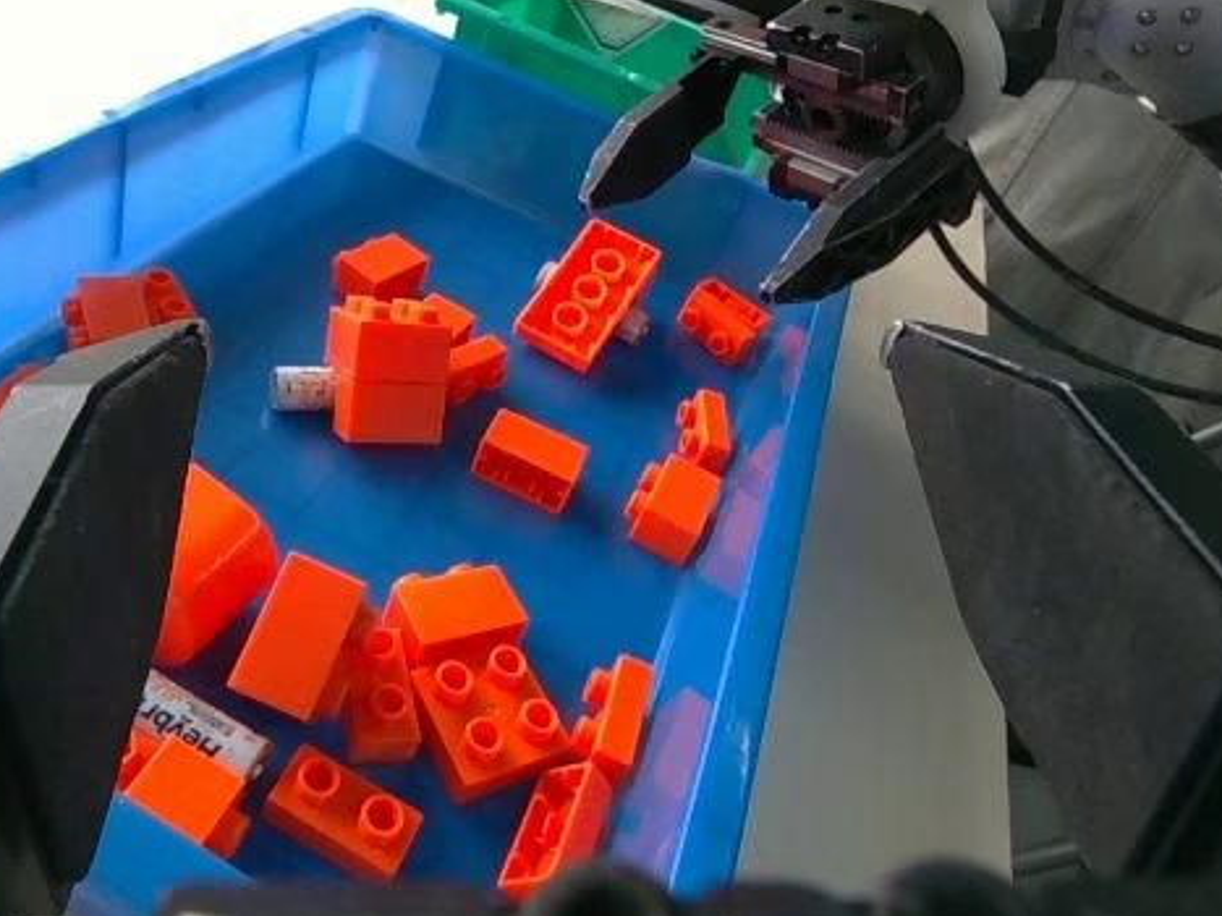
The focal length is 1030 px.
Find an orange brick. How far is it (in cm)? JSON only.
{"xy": [336, 812], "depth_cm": 20.4}
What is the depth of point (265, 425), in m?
0.295
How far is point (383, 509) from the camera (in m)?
0.283
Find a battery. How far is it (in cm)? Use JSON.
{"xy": [171, 710], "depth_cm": 20.7}
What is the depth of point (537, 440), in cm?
30.0
